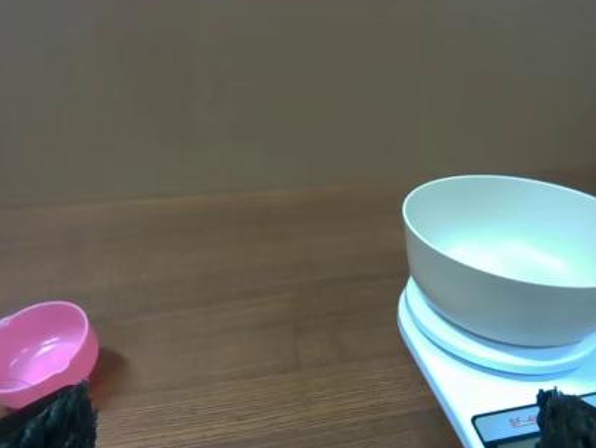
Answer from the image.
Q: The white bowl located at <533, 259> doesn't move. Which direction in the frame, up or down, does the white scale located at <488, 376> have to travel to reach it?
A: up
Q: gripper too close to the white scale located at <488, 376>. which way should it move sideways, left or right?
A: left
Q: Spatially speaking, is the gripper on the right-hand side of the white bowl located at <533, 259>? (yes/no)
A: no
